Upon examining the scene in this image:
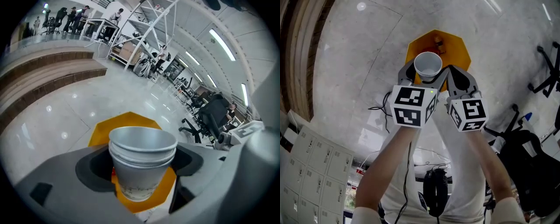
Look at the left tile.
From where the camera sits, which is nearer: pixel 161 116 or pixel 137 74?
pixel 161 116

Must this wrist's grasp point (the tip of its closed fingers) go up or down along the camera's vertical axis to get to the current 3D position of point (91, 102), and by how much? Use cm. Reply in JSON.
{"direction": "up", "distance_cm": 12.2}

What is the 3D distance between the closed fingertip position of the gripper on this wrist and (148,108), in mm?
694

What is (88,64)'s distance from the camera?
51.8 cm

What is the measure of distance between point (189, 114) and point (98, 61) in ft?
9.860

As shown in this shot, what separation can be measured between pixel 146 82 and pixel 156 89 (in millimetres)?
280

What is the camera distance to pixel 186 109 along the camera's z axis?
7.488 ft

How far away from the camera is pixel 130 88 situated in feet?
2.775

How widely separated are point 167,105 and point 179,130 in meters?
0.554

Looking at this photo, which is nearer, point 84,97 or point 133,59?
point 84,97

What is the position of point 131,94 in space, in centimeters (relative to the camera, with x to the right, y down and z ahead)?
(-11.3, -20.5, 78.0)

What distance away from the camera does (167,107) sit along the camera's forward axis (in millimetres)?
1169

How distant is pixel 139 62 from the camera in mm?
1224

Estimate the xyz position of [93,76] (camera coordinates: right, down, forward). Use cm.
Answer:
(-51.2, -37.8, 56.5)

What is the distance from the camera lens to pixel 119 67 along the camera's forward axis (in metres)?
1.169

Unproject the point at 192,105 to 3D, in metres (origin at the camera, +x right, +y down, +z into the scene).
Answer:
(2.330, -0.268, 2.514)

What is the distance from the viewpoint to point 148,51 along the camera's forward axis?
133.0 cm

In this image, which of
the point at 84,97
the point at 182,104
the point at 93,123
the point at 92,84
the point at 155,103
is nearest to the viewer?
the point at 93,123

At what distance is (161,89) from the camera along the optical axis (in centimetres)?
175.9

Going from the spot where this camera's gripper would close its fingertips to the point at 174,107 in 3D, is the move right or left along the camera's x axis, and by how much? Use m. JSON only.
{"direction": "right", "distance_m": 0.757}

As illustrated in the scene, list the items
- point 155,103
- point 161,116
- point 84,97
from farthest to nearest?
1. point 155,103
2. point 161,116
3. point 84,97

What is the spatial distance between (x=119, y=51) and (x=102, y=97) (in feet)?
4.267

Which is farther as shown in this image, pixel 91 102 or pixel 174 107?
pixel 174 107

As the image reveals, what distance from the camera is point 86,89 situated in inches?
17.97

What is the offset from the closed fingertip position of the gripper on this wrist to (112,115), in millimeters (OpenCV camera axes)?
(-221, -23, 357)

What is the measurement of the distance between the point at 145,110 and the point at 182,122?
0.895 m

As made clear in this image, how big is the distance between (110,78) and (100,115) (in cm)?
58.7
